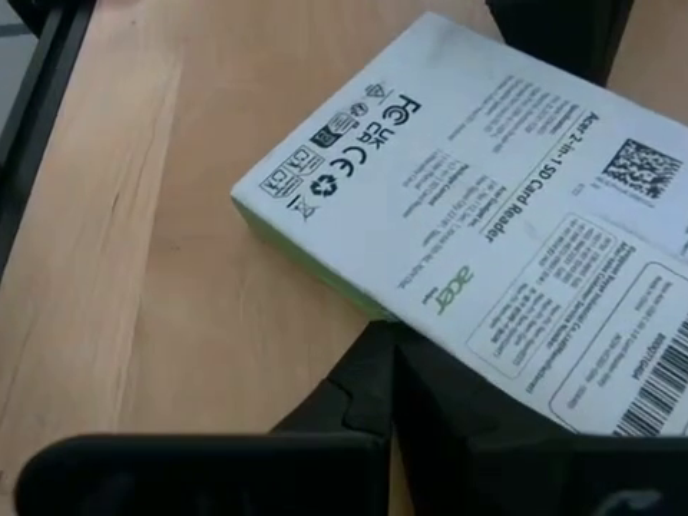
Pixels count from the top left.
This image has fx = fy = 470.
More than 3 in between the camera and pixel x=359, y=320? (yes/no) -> yes
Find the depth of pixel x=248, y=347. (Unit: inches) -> It's about 4.4 in away.
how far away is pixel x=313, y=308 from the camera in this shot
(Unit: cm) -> Maybe 11.6 cm.
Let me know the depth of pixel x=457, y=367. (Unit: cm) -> Somewhere near 7.8 cm.
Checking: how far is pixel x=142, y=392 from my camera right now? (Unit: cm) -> 11.0 cm from the camera.
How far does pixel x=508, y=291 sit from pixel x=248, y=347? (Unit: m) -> My estimate is 0.062 m.
